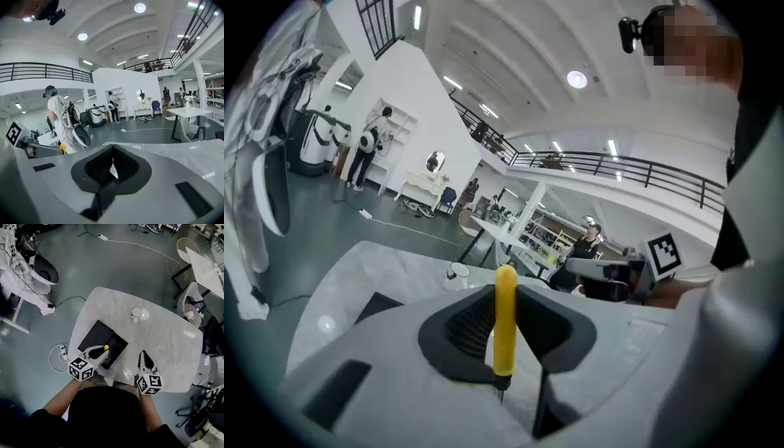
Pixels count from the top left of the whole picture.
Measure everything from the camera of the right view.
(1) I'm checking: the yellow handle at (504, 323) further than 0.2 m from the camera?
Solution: No
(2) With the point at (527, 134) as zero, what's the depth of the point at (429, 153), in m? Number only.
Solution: -3.30
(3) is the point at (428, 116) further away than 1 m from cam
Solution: Yes
